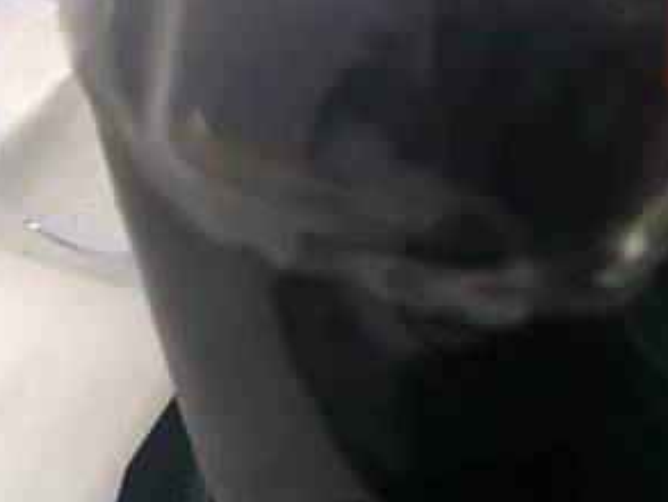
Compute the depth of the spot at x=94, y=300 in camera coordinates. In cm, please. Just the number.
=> 16.2
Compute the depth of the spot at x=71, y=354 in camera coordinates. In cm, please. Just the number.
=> 15.4
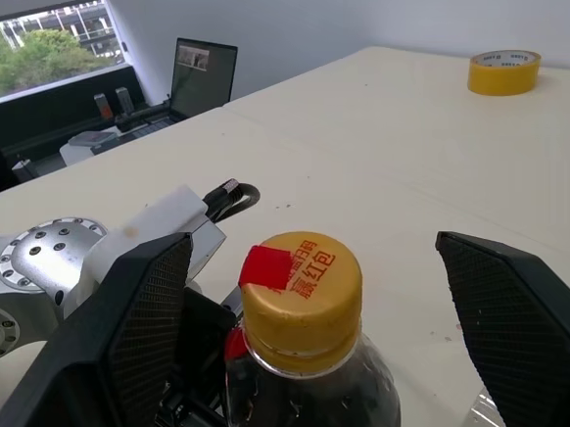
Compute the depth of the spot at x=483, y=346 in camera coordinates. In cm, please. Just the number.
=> 8.4
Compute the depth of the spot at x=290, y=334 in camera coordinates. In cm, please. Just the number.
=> 8.4
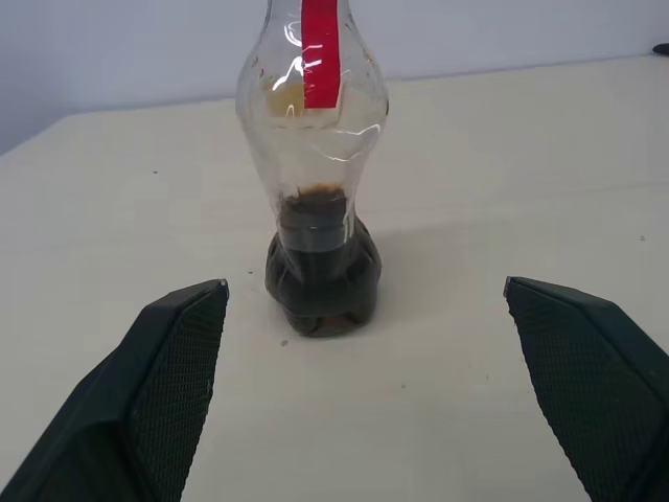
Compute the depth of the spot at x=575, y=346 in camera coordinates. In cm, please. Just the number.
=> 7.5
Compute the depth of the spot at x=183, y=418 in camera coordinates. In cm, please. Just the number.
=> 7.3
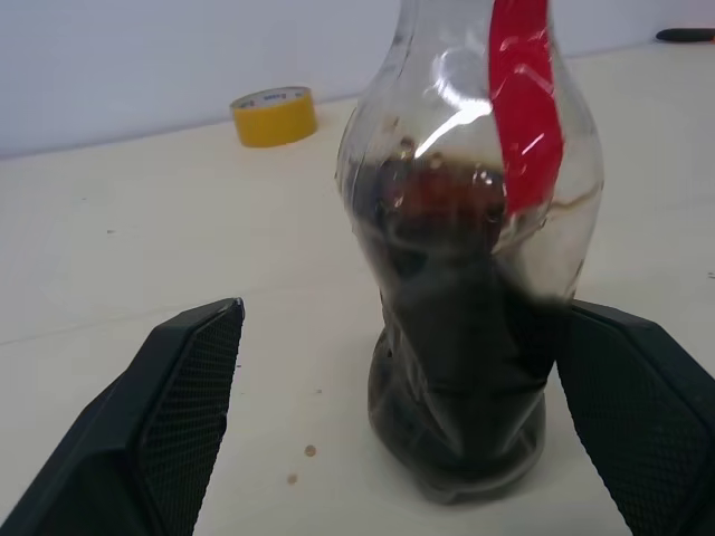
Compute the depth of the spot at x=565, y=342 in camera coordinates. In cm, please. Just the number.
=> 9.0
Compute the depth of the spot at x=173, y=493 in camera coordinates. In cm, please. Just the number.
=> 6.6
